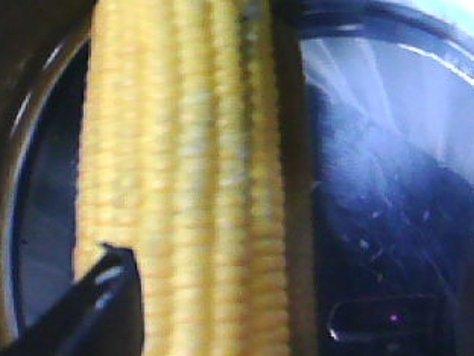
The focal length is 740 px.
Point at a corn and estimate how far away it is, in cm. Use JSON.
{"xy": [180, 152], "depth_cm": 15.0}
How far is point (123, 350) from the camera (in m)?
0.100
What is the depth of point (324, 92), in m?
0.218
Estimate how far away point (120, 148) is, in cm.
15.2
